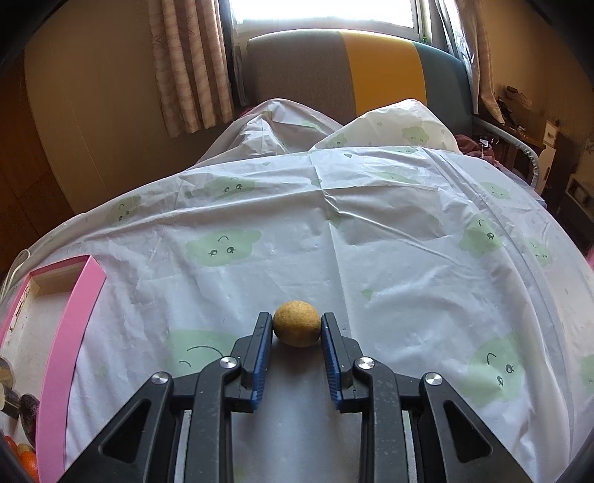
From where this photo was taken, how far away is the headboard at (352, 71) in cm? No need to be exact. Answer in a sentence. The camera is 65 cm from the headboard at (352, 71).
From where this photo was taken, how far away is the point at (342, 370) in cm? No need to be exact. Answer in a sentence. The camera is 8 cm from the point at (342, 370).
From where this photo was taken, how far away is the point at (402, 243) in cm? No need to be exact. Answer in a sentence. The camera is 17 cm from the point at (402, 243).
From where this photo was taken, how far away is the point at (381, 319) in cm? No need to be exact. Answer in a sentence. The camera is 13 cm from the point at (381, 319).
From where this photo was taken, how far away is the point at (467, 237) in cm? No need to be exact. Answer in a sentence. The camera is 16 cm from the point at (467, 237).
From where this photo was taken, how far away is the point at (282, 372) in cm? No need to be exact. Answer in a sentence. The camera is 11 cm from the point at (282, 372).
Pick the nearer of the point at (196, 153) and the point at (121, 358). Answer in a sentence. The point at (121, 358) is closer.
